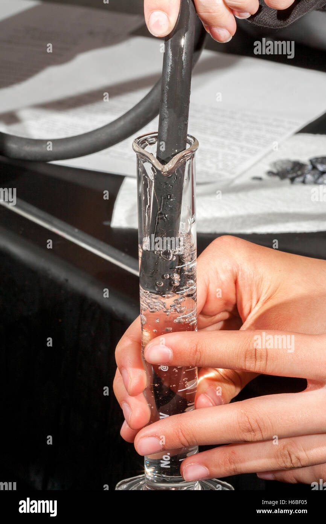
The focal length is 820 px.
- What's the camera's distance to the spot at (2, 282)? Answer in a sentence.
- The spot at (2, 282) has a depth from the camera of 0.532 meters.
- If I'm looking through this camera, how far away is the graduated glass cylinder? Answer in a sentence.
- Measured from the camera, the graduated glass cylinder is 0.381 meters away.
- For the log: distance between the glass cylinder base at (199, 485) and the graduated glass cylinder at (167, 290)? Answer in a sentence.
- The distance of the glass cylinder base at (199, 485) from the graduated glass cylinder at (167, 290) is about 0.104 meters.
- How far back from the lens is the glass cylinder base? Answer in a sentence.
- The glass cylinder base lies at roughly 0.411 meters from the camera.
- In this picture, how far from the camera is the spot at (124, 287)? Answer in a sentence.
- The depth of the spot at (124, 287) is 0.518 meters.
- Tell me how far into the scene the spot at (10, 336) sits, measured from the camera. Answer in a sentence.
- The spot at (10, 336) appears at a camera distance of 0.487 meters.
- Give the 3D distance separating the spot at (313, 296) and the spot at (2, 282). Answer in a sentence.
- Taking depth into account, the spot at (313, 296) and the spot at (2, 282) are 0.206 meters apart.
